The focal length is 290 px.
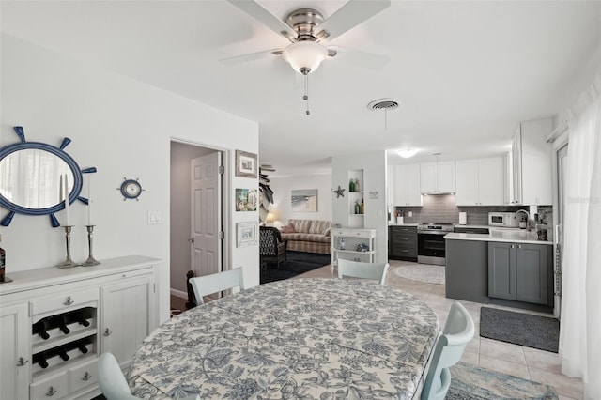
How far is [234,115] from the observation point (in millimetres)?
3385

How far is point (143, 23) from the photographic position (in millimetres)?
1684

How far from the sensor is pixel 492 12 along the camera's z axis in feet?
5.22

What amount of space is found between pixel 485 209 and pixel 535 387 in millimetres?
5316

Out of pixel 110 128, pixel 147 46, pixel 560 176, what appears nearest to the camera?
pixel 147 46

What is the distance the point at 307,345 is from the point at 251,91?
2277 mm

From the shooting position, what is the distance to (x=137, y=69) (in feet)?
7.47

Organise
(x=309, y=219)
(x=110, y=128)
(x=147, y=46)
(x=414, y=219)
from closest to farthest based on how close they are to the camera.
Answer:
(x=147, y=46) < (x=110, y=128) < (x=414, y=219) < (x=309, y=219)

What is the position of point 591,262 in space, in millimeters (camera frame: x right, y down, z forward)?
(1909, 410, 1888)

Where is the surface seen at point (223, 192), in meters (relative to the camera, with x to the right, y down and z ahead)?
(-0.90, -0.09, 3.39)

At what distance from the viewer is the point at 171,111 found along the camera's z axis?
108 inches

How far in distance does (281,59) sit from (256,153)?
1.73m

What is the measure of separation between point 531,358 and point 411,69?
8.84 feet

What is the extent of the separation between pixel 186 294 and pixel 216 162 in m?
1.99

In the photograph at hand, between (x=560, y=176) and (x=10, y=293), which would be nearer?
(x=10, y=293)

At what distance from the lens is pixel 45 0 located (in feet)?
4.96

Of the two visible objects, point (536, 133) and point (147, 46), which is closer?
point (147, 46)

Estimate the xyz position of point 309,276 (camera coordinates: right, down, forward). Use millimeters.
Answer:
(171, 1469, 5516)

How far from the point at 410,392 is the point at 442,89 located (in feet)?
8.57

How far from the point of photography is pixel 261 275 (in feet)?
18.4

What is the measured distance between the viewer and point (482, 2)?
1.51m

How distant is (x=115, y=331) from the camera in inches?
78.9

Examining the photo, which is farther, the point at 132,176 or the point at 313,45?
the point at 132,176
